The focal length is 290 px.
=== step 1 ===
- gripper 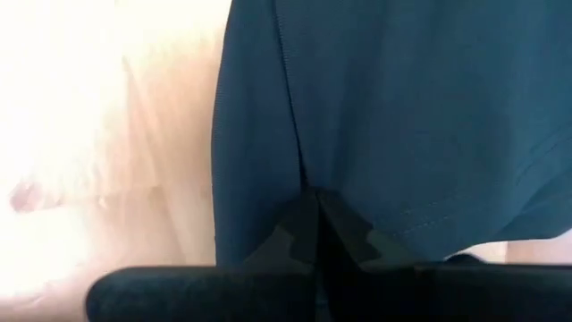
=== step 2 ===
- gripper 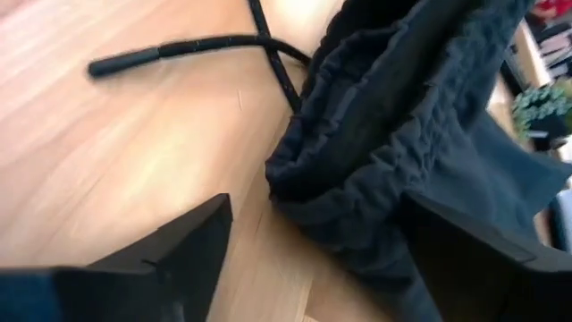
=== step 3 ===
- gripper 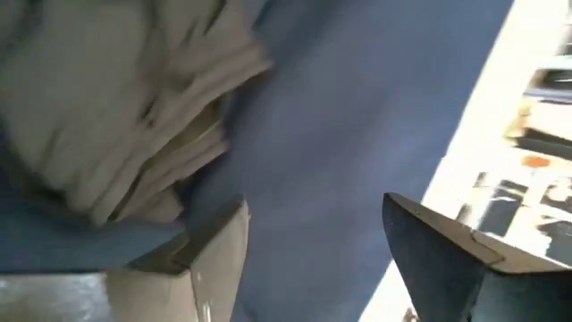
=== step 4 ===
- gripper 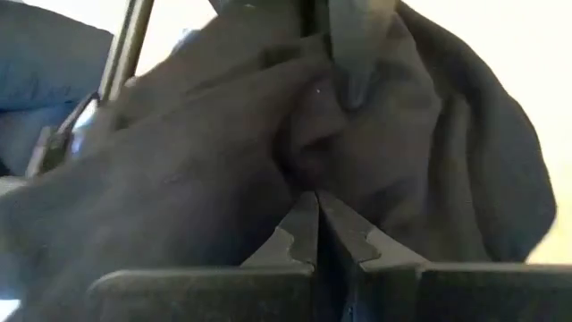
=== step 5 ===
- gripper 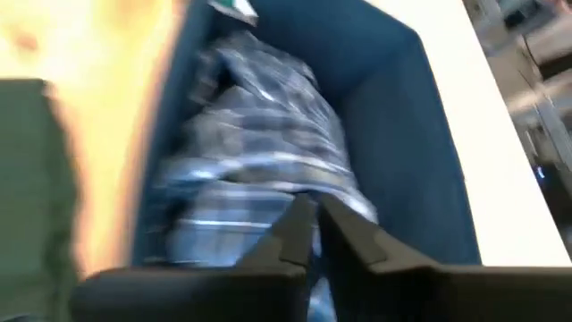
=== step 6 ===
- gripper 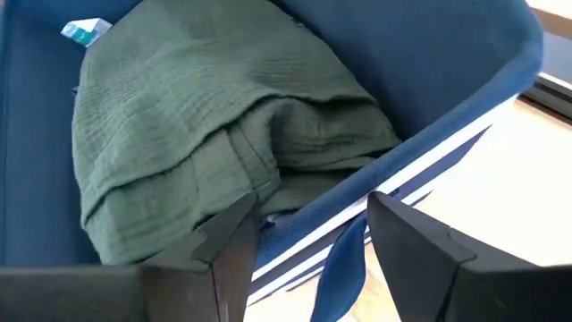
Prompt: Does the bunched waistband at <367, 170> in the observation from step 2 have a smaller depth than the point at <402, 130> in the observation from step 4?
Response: Yes

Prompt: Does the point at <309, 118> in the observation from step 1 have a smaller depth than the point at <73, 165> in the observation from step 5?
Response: Yes

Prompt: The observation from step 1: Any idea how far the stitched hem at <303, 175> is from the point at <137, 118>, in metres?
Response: 0.060m

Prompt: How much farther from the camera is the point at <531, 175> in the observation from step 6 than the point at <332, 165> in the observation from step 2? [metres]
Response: 0.183m

